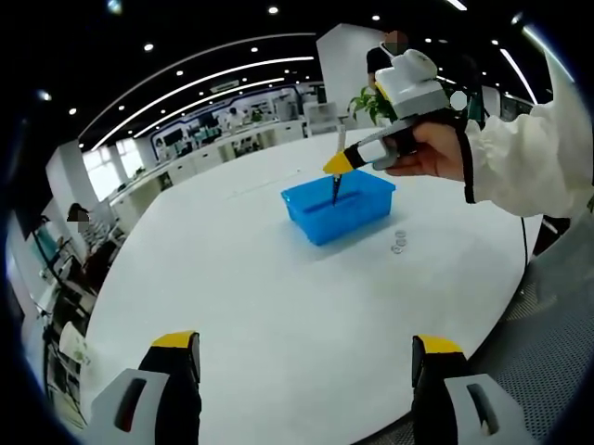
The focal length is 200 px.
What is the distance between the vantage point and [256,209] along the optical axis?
0.422 metres

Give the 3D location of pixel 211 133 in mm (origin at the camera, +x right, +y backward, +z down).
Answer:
(-2616, -4261, -2888)

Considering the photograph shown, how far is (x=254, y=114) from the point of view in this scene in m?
4.375

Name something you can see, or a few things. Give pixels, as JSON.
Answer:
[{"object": "tweezers", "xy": [336, 189]}]

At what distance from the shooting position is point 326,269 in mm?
253

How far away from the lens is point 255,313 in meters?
0.216

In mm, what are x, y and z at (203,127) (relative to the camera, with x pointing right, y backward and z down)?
(-2825, -4117, -3073)

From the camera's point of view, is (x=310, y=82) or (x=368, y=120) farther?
(x=310, y=82)

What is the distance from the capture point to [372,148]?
0.603 ft

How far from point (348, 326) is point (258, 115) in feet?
18.483

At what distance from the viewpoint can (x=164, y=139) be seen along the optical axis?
382.3 centimetres

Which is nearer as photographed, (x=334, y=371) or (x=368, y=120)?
(x=334, y=371)

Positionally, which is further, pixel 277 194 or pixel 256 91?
pixel 256 91

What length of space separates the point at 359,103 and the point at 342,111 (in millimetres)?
2801

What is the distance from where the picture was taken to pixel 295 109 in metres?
2.805

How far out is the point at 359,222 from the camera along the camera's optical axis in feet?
0.988

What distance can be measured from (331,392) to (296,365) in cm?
4.4

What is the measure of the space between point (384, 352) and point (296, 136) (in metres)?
2.779
